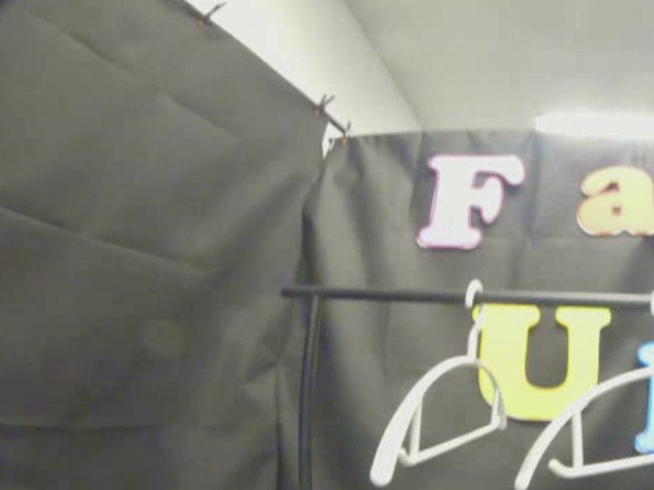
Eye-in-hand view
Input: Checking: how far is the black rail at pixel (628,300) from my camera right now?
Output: Approximately 0.378 m
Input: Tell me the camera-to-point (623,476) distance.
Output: Approximately 0.624 m
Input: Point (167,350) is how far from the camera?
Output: Approximately 0.966 m
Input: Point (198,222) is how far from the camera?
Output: Approximately 1.138 m
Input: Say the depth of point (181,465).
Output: Approximately 0.864 m
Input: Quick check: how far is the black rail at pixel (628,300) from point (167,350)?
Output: Approximately 0.940 m
